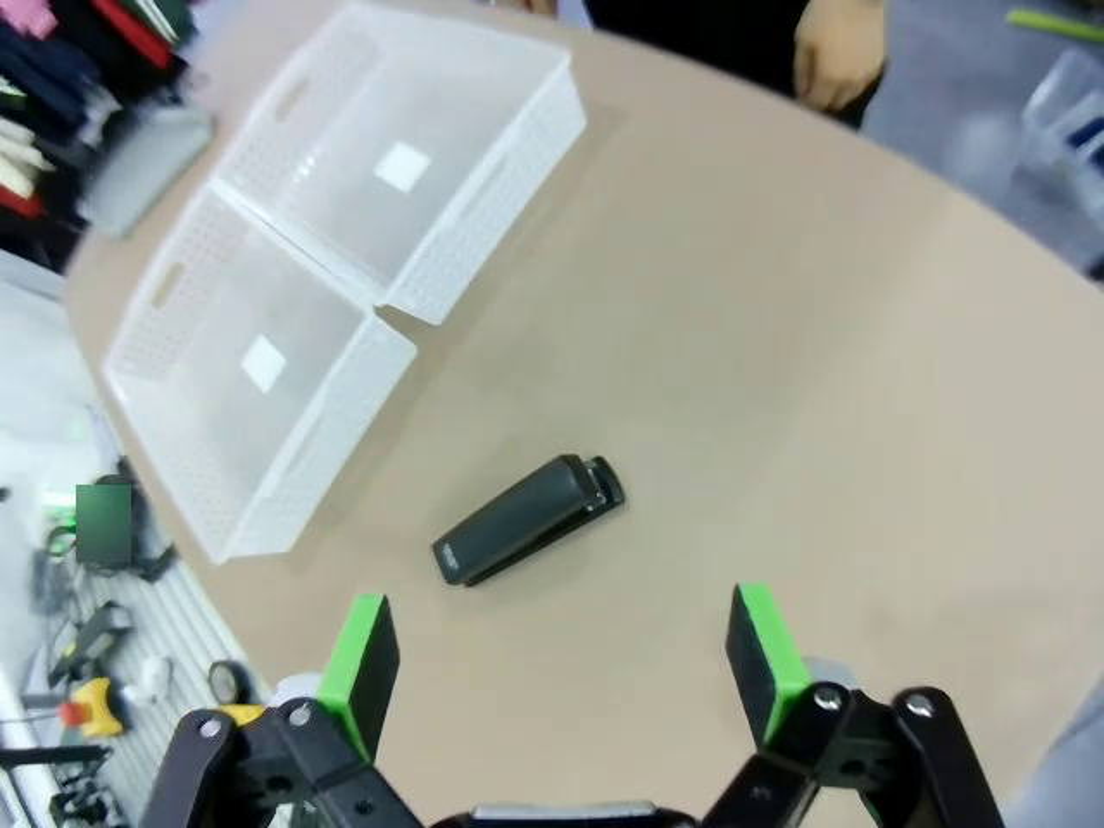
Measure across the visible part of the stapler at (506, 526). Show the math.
True span ≈ 11.9 cm
Edge pixels: (438, 565), (610, 468)
Span in the image = √((610 - 438)² + (565 - 468)²) = 197 px
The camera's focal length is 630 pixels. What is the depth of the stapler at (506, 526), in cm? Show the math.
Depth = focal length × true span / span in the image = 630 × 11.9 / 197 = 38.1 cm
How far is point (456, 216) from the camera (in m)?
0.375
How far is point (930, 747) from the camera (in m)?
0.076
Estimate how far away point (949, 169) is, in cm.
116.9
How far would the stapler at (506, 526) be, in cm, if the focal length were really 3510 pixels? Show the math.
Depth = focal length × true span / span in the image = 3510 × 11.9 / 197 = 212.0 cm
